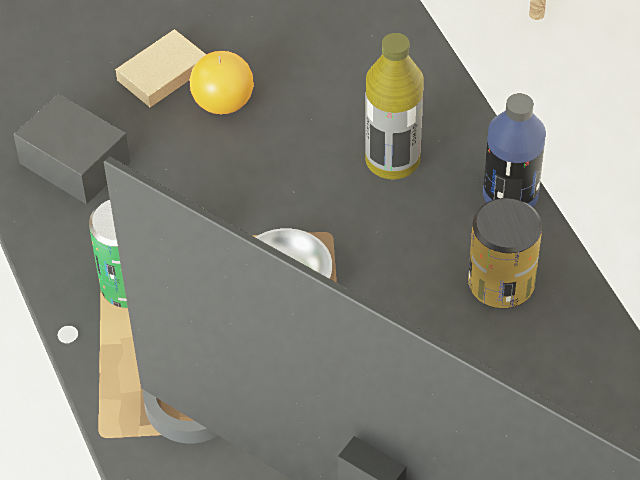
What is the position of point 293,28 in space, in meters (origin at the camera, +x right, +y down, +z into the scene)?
(-0.033, -0.262, 2.360)

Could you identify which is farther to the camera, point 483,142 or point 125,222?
point 483,142

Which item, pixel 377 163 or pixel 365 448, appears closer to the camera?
pixel 365 448

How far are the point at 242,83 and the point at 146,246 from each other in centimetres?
59.8

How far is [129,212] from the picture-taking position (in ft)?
5.397

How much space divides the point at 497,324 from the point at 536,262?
8.3cm

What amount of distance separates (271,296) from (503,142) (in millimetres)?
574

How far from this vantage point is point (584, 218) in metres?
3.126

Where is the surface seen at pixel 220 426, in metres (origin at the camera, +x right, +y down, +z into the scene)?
(-0.096, 0.180, 1.838)

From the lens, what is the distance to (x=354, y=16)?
2371 mm

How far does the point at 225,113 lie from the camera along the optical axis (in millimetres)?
2257

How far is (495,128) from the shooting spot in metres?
2.100

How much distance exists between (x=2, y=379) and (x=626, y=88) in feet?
3.866

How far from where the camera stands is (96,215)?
203.1cm

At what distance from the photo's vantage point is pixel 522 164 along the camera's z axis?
2.107m

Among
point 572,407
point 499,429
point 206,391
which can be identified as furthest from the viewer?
point 572,407

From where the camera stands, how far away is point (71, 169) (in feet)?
7.084
